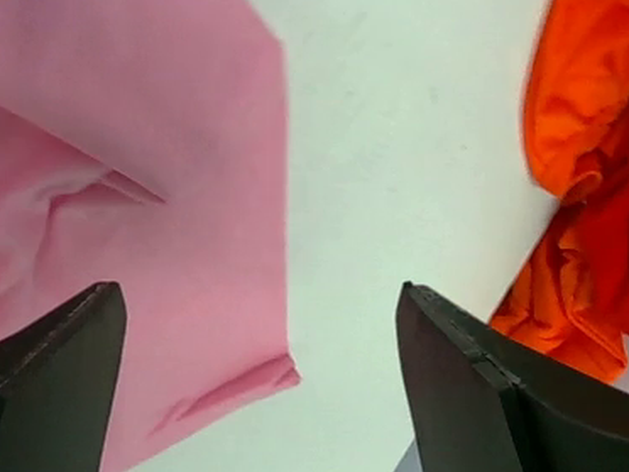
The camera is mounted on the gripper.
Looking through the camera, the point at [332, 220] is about 31.1 cm away.
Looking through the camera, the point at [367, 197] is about 31.9 cm away.
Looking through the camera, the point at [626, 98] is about 41.0 cm away.
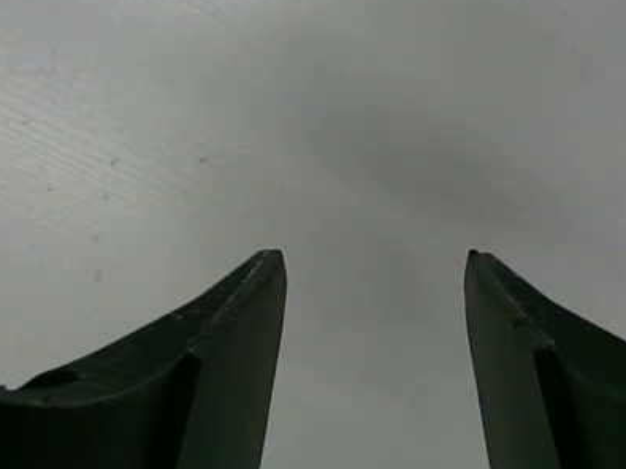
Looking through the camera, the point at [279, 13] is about 25.3 cm away.
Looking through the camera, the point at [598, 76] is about 27.5 cm away.
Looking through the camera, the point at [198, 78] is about 25.8 cm away.
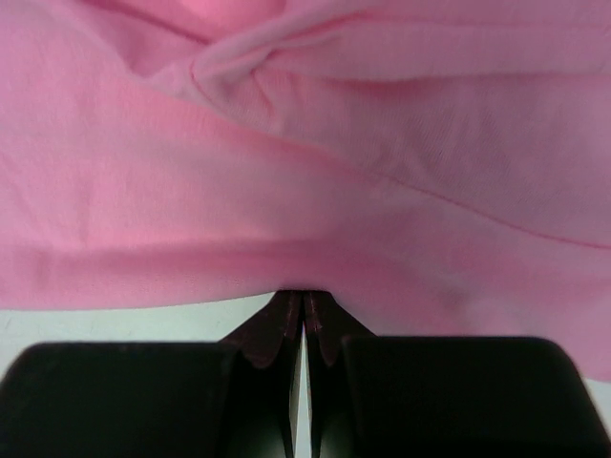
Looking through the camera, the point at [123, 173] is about 11.6 cm away.
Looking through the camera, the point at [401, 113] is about 10.5 cm away.
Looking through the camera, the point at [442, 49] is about 9.6 cm away.
